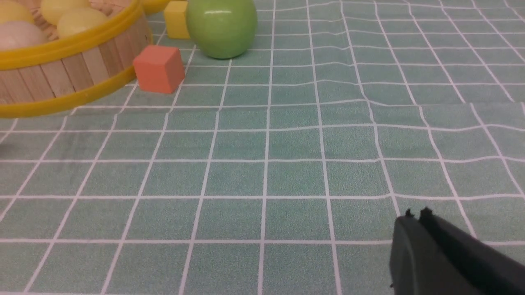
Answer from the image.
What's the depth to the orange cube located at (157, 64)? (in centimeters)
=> 38.0 cm.
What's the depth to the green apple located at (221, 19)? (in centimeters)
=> 41.2 cm.
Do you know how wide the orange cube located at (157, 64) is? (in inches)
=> 2.1 in.
